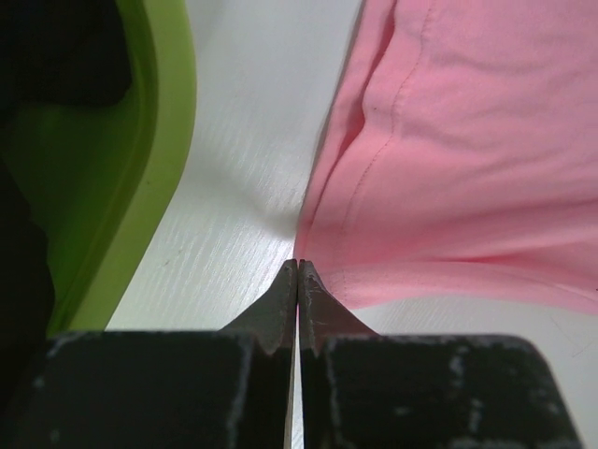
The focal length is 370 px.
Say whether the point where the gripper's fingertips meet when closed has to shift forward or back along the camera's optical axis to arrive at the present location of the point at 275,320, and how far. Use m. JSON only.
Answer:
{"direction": "back", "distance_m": 0.064}

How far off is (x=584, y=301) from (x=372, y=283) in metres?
0.151

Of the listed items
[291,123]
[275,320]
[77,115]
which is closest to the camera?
[275,320]

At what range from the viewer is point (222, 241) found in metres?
0.174

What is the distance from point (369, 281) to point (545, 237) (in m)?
0.108

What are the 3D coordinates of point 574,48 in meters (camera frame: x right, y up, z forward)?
(0.138, 0.089, 0.178)

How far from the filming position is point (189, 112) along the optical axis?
0.093 meters

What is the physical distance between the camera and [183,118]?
0.093 meters

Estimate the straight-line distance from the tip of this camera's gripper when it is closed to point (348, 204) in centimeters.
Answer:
5.0

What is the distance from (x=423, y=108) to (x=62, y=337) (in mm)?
177

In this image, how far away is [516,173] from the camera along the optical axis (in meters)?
0.191

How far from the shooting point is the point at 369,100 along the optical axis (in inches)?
6.68

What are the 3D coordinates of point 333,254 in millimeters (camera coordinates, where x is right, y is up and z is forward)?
(17, -16, 187)

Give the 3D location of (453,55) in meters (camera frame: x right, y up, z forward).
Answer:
(0.073, 0.081, 0.170)

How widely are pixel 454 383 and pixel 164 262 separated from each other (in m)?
0.161

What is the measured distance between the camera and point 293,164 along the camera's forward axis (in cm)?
16.9

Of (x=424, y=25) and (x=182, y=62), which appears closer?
(x=182, y=62)

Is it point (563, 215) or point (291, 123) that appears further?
point (563, 215)

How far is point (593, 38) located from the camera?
180 millimetres

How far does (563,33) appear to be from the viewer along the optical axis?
17.5 centimetres

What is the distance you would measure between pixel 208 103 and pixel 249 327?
10.6 cm

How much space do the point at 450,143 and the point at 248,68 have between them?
0.351 feet

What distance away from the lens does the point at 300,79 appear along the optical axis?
0.515 ft

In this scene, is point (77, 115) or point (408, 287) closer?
point (77, 115)

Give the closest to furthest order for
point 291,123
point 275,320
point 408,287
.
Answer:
point 275,320, point 291,123, point 408,287

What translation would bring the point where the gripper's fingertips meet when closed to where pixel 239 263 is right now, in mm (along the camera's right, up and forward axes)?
(-28, -1, 30)

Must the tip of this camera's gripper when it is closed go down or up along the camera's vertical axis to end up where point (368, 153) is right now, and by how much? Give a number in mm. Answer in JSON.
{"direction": "up", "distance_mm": 52}
